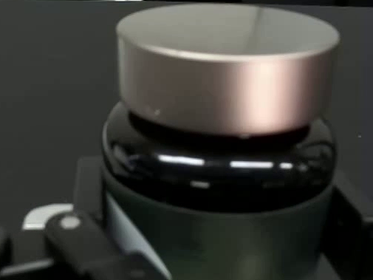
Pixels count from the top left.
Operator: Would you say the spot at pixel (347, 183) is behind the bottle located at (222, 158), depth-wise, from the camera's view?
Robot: yes
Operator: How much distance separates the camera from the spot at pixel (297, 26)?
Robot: roughly 14.5 centimeters
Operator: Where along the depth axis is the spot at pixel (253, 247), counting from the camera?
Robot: roughly 13.3 centimeters
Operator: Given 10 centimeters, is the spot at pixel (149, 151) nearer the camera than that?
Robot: no
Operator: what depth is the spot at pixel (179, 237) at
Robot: roughly 13.2 centimeters
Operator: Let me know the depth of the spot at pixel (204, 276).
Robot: roughly 13.5 centimeters
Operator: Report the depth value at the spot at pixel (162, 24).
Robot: roughly 14.4 centimeters
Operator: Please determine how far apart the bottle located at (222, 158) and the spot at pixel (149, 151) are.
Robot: roughly 1.7 centimeters
